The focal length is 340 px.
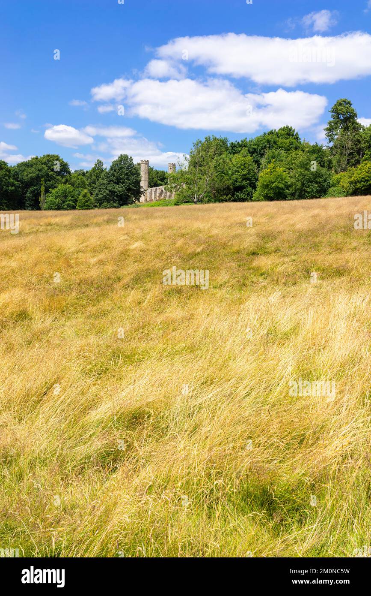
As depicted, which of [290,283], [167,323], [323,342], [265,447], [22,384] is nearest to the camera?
[265,447]

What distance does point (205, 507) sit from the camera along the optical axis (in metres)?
2.07

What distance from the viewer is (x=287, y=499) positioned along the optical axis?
2.18 metres

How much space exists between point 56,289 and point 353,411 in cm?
712

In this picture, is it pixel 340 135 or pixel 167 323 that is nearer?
pixel 167 323

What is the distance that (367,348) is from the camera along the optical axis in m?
3.97

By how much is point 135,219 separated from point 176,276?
1468 cm

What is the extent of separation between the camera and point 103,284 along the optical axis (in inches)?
336

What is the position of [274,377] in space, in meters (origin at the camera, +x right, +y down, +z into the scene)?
(0.94, 0.84, 3.55)

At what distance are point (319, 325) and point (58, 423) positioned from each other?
354 centimetres

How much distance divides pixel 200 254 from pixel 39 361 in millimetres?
7408

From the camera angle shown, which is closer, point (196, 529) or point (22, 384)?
point (196, 529)

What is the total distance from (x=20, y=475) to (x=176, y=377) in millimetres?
1658

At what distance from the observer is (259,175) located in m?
57.0

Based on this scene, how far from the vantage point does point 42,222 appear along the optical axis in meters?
23.7

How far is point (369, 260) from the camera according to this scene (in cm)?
870

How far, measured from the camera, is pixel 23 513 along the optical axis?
204cm

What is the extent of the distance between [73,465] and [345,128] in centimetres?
8263

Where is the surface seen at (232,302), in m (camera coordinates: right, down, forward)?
(0.95, 0.09, 6.69)

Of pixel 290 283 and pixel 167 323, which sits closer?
pixel 167 323

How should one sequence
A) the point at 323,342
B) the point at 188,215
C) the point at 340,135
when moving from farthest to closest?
1. the point at 340,135
2. the point at 188,215
3. the point at 323,342

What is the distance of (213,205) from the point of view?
1264 inches

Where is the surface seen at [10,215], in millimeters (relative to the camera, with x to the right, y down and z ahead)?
(-15533, -7367, 29844)
